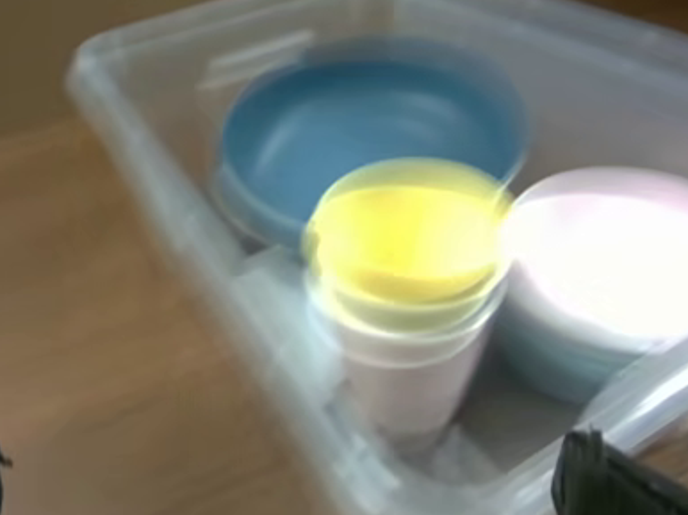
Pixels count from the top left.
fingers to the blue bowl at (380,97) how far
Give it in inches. 15.1
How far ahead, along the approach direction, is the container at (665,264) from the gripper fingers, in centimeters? 17.1
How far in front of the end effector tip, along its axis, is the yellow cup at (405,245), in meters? 0.153
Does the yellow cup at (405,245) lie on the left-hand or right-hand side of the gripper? right
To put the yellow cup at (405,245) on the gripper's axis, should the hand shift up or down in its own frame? down
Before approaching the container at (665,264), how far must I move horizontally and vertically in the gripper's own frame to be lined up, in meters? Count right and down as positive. (+0.182, +0.051)
